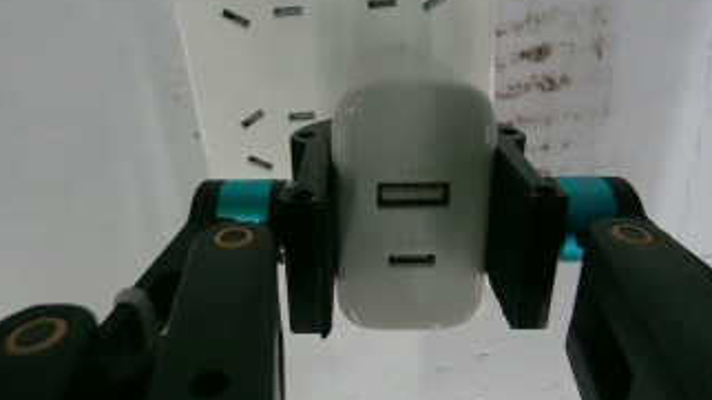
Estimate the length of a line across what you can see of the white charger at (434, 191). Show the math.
True size ≈ 3.0 cm
Opposite edges: (337, 191), (489, 191)
Size in the image = 489 - 337 = 152 px
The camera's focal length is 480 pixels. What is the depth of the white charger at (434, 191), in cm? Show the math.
Depth = focal length × true size / size in the image = 480 × 3.0 / 152 = 9.5 cm
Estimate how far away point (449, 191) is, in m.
0.09
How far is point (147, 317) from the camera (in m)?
0.07
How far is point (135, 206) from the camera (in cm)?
18.2
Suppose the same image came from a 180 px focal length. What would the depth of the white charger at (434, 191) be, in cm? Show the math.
Depth = focal length × true size / size in the image = 180 × 3.0 / 152 = 3.6 cm
